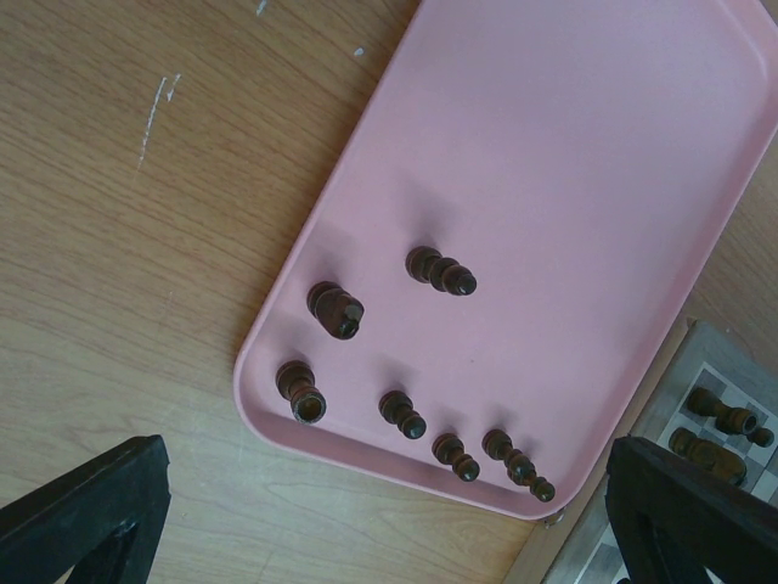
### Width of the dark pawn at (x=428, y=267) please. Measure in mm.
14 mm

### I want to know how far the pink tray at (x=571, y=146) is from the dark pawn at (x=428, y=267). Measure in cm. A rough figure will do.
10 cm

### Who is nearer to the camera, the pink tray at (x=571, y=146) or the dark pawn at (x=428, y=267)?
the dark pawn

